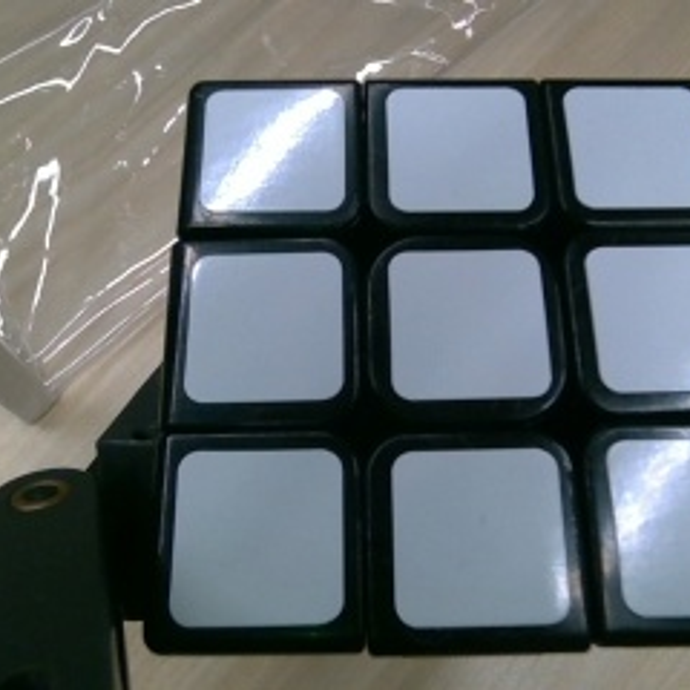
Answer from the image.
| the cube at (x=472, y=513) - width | 1.9 cm |
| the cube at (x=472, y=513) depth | 6.0 cm |
